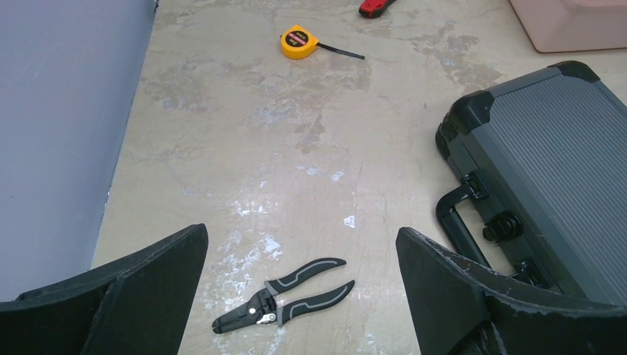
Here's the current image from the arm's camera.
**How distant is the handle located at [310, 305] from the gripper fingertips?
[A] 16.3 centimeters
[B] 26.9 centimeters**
[B]

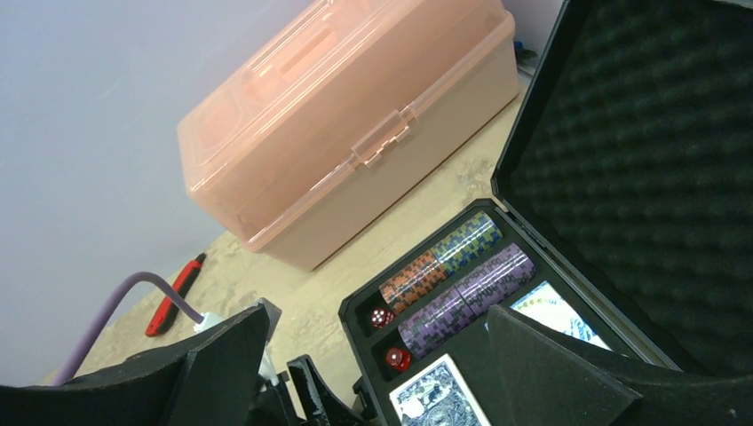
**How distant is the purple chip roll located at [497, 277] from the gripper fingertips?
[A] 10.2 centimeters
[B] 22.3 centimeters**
[B]

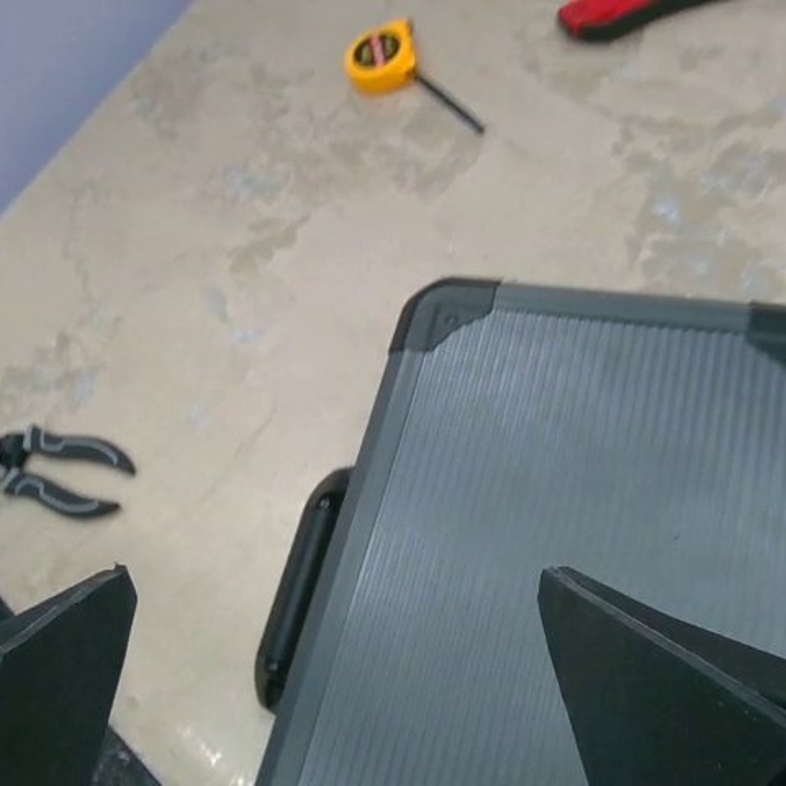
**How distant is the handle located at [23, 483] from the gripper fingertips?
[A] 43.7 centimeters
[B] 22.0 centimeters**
[A]

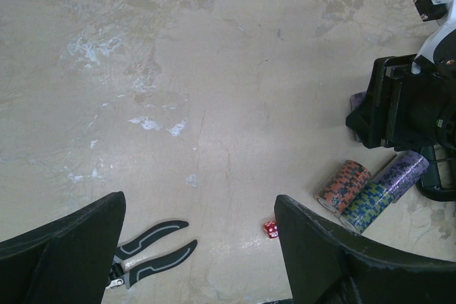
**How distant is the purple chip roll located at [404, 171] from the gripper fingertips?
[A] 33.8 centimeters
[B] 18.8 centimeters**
[A]

